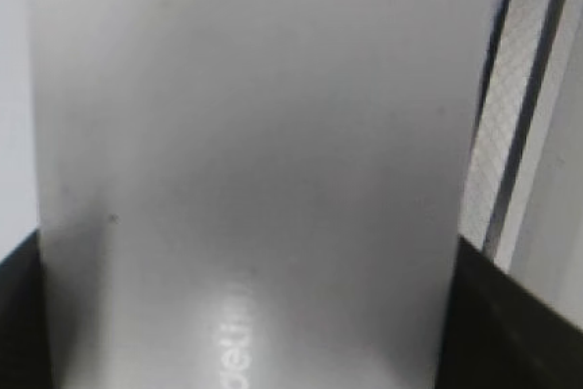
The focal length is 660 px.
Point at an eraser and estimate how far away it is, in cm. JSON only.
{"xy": [254, 149], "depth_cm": 9.0}
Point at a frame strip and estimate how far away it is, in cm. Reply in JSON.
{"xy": [545, 93], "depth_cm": 16.6}
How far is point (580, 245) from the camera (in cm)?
19.3
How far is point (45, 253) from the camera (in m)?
0.101
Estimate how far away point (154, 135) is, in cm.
9.0
